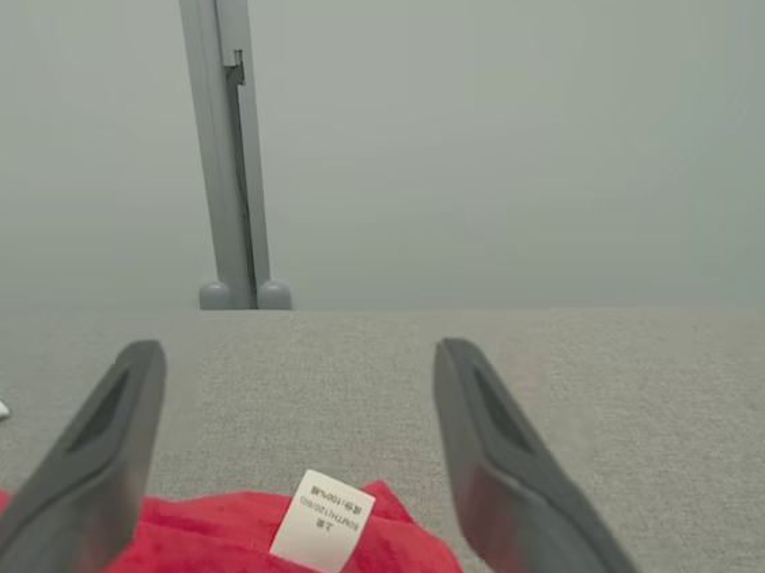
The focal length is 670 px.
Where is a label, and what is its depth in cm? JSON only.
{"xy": [324, 523], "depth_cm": 22.3}
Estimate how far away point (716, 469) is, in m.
0.294
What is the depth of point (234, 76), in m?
0.711
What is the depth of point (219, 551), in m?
0.223
